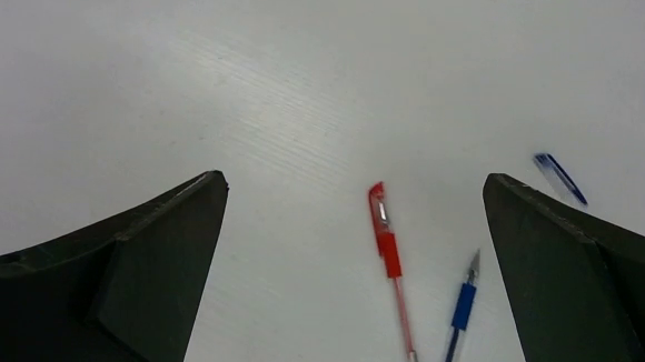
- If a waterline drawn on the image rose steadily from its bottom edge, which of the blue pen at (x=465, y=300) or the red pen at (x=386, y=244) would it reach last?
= the red pen
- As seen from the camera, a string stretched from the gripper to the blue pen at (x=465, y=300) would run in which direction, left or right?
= right
